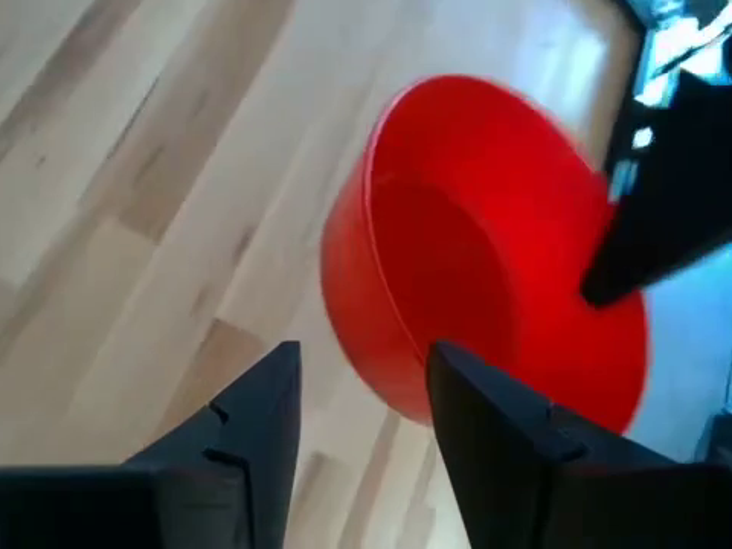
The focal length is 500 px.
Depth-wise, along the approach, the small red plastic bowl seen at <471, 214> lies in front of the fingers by 96 millimetres.
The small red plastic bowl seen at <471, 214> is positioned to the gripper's right.
